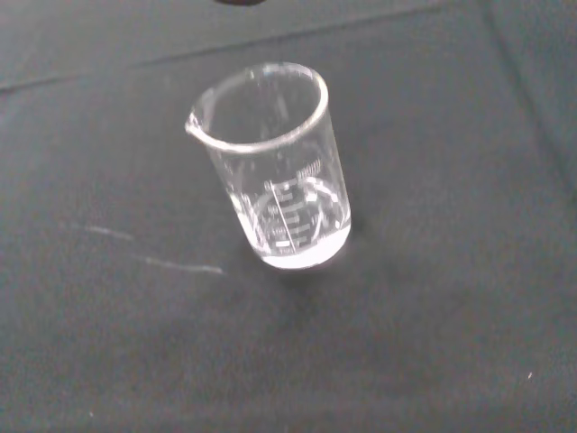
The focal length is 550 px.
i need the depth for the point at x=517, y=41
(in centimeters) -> Around 42.2 centimeters.
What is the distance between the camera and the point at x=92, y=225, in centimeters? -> Looks like 39.0 centimeters.
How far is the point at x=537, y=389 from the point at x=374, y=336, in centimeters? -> Looks like 7.7 centimeters.
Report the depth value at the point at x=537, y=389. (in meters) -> Its depth is about 0.246 meters.
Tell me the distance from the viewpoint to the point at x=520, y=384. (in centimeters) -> Looks like 24.9 centimeters.
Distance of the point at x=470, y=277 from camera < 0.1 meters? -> No.
